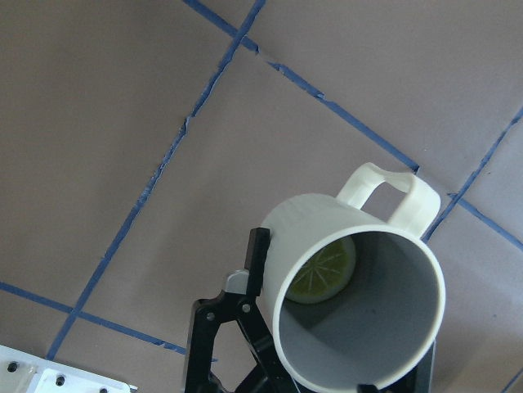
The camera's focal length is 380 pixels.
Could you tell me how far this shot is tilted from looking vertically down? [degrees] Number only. 23
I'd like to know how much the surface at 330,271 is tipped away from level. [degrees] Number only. 14
